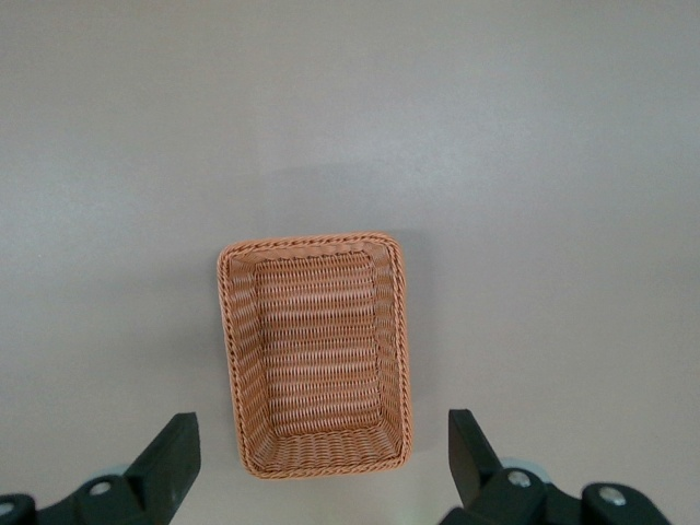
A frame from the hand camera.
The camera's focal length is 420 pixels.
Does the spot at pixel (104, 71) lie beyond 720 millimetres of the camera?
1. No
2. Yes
1
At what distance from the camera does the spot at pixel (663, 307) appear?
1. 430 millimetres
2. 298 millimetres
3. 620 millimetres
3
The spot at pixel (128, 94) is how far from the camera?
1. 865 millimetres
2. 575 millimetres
2
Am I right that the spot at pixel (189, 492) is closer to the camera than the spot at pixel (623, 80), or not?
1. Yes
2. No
2
